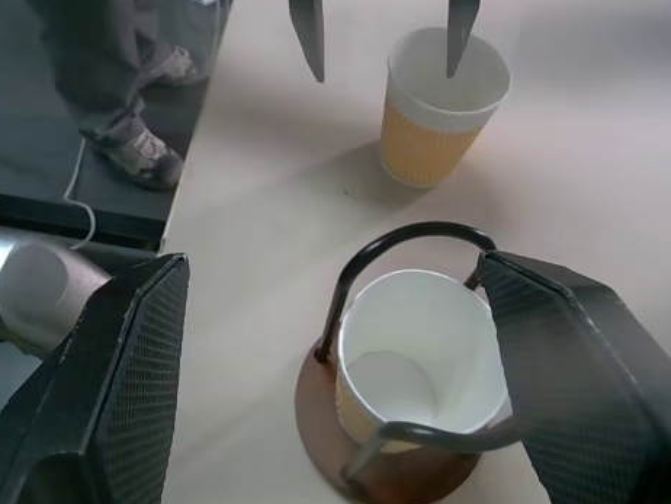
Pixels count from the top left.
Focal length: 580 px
**Is it more than 4 centimetres from the camera to the spot at [565, 304]? Reply YES or NO.**
YES

**Say the depth of the point @ [439, 439]. (in centimetres)**
about 20.4 centimetres

**Judging by depth only, is the spot at [179, 291] nearer to the viewer than the spot at [240, 450]? Reply YES or NO.**
YES

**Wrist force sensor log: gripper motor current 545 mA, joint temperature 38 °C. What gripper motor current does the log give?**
545 mA

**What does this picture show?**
A robot gripper is over a pale table with two paper cups, one of them on a round brown base with dark curved bars, while someone's legs and shoes are visible beside the table.

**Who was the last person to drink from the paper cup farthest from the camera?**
The photo can't tell.

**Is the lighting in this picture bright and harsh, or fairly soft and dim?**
The lighting is fairly soft and dim, with gentle shadows on the table.

**Is the spot at [2, 285] further back in the scene than the spot at [236, 42]? Reply YES or NO.**
NO

